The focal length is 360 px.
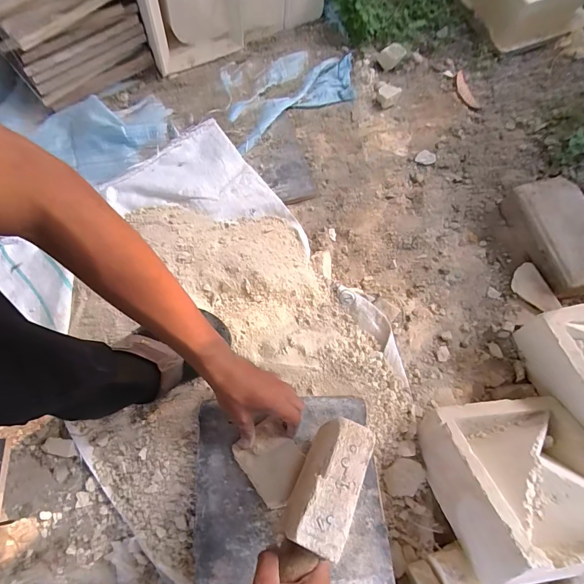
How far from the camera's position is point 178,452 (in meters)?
0.479

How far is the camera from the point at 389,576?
1.403 ft

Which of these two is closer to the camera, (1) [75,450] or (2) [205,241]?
(1) [75,450]

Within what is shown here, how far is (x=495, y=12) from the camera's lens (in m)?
0.985

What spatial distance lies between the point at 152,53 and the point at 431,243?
742 mm

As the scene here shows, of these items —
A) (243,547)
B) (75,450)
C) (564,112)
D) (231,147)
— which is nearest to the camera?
(243,547)

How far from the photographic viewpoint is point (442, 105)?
91.0cm

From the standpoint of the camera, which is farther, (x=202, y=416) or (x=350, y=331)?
(x=350, y=331)

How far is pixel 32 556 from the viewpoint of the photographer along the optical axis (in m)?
0.438

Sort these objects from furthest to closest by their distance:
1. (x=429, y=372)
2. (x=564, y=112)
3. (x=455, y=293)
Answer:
1. (x=564, y=112)
2. (x=455, y=293)
3. (x=429, y=372)

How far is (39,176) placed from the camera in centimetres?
22.8

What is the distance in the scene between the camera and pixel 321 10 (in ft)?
3.114

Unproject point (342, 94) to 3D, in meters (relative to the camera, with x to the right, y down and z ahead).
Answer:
(0.105, -0.439, 0.885)

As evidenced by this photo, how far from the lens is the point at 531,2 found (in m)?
0.942

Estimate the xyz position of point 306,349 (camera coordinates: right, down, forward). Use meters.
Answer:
(0.019, 0.092, 0.552)

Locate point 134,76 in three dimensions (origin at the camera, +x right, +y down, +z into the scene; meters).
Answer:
(-0.363, -0.481, 0.825)

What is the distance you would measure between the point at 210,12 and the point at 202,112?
8.15 inches

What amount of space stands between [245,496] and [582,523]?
401mm

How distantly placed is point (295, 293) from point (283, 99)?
48.1 cm

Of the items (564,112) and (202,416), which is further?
(564,112)

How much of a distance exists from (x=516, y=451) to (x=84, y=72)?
1032mm

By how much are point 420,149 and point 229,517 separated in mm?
797

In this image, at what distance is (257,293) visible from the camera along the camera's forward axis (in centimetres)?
60.4
